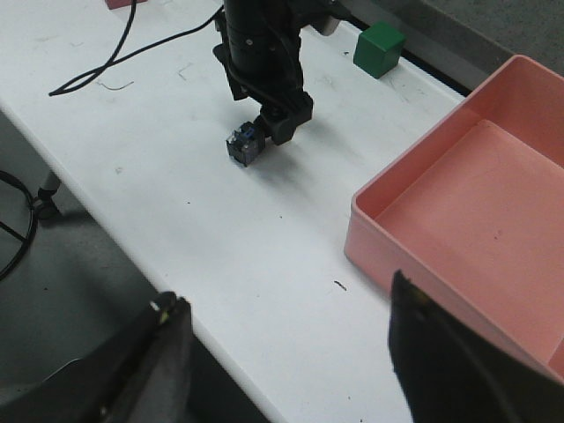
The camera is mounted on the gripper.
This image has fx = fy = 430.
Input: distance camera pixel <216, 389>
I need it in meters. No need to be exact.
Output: 1.09 m
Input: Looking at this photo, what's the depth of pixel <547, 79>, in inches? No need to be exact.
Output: 20 in
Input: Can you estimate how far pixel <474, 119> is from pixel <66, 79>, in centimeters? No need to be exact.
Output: 53 cm
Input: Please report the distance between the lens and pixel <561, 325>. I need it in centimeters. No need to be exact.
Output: 44 cm
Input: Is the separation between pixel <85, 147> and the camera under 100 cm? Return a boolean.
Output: True
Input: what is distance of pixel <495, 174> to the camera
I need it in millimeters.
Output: 536 mm
